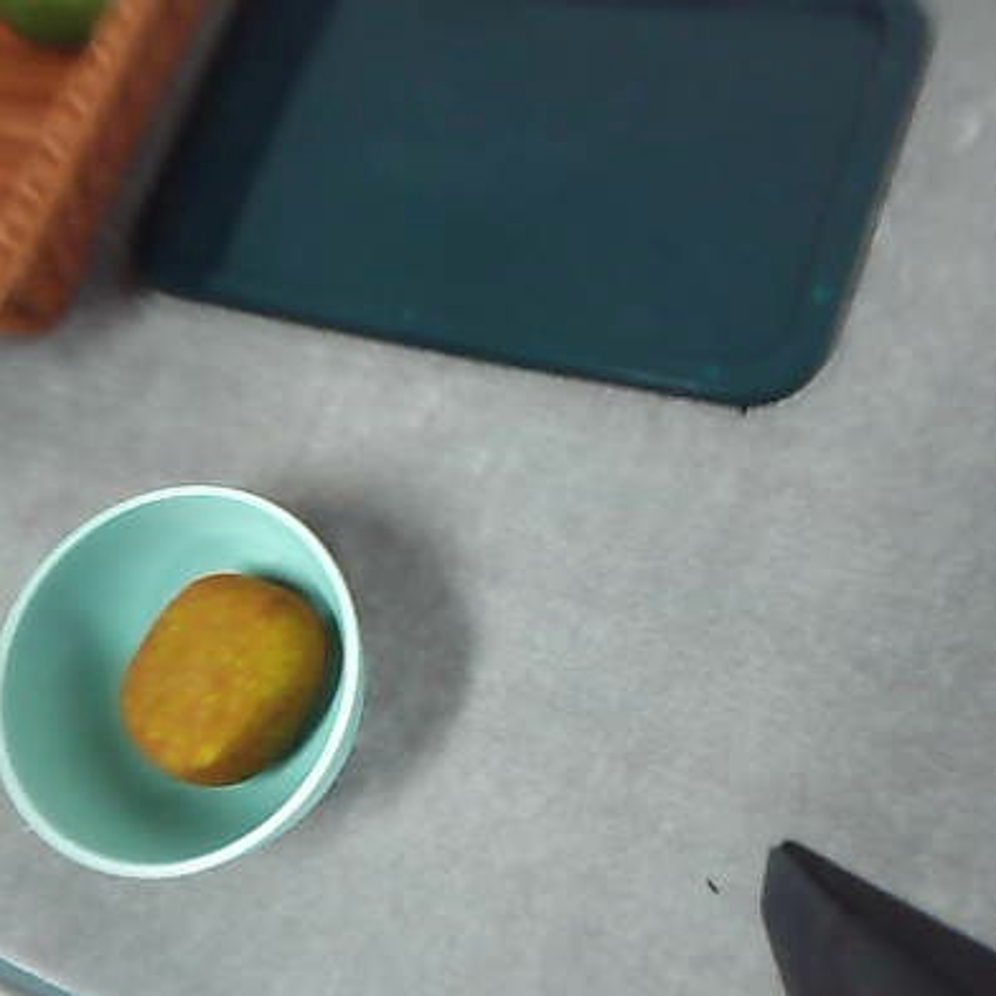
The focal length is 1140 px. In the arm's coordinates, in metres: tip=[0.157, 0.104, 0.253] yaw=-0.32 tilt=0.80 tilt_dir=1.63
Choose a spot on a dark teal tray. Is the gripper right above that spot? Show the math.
Dark teal tray: at (590, 189)
Spot straight below the gripper: (637, 983)
Error right in the picture ≈ 0.008 m (as if seen from straight overhead; perspective puts the point's pixel left of the landing spot)
Error up in the picture ≈ 0.265 m
Picture right, in the arm's axes = (cos(yaw), sin(yaw)) = (cos(-0.32), sin(-0.32)) = (0.949, -0.315)
Picture up, in the arm's axes = (-sin(yaw), cos(yaw)) = (0.315, 0.949)
Move = error right × picture right + error up × picture up = 0.008 × (0.949, -0.315) + 0.265 × (0.315, 0.949) = (0.091, 0.249) m
Goal = tip + move = (0.157, 0.104) + (0.091, 0.249) = (0.248, 0.353) m
Length of the move = √(0.091² + 0.249²) = 0.265 m
Lined up (within 0.02 m)? 0.265 ≥ 0.02, so no
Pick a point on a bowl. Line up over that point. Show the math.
Bowl: at (82, 786)
Spot straight below the gripper: (637, 983)
Error right in the picture ≈ -0.161 m
Error up in the picture ≈ 0.058 m
Picture right, in the arm's axes = (cos(yaw), sin(yaw)) = (cos(-0.32), sin(-0.32)) = (0.949, -0.315)
Picture up, in the arm's axes = (-sin(yaw), cos(yaw)) = (0.315, 0.949)
Move = error right × picture right + error up × picture up = -0.161 × (0.949, -0.315) + 0.058 × (0.315, 0.949) = (-0.135, 0.106) m
Goal = tip + move = (0.157, 0.104) + (-0.135, 0.106) = (0.022, 0.210) m
Length of the move = √((-0.135)² + 0.106²) = 0.172 m
Lined up before moving (within 0.02 m)? 0.172 ≥ 0.02, so no
